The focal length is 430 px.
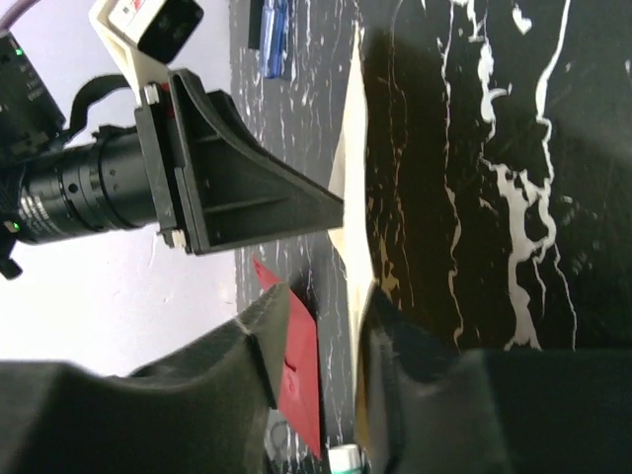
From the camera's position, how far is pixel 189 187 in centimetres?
23.1

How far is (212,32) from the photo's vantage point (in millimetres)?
834

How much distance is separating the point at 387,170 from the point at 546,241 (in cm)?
11.3

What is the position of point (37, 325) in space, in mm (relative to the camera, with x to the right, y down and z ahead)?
(-475, 151, 757)

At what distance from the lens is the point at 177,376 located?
0.069 m

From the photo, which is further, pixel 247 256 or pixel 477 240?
pixel 247 256

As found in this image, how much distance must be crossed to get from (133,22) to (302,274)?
228mm

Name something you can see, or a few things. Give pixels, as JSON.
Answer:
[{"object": "letter", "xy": [353, 197]}]

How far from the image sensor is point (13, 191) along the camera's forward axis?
0.845 ft

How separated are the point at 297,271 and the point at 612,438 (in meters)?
0.375

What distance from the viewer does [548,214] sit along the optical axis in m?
0.130

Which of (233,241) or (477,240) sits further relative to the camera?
(233,241)

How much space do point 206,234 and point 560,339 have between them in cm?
17.4

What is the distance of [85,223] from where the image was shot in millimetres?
266

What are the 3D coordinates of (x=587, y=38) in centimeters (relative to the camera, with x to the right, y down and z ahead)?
(7.7, -5.6, 11.6)

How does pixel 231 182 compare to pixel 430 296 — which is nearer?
pixel 430 296

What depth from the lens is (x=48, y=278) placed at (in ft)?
2.491

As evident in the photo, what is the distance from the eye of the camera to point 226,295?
855mm
